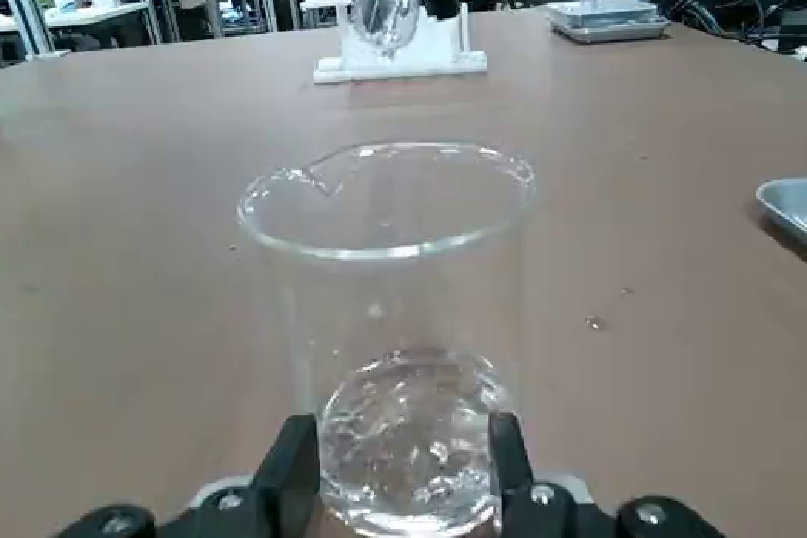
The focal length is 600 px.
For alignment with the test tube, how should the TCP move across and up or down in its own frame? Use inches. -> 0.7in to the left; 5.8in up.
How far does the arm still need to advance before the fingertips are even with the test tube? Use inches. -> 6.1in.
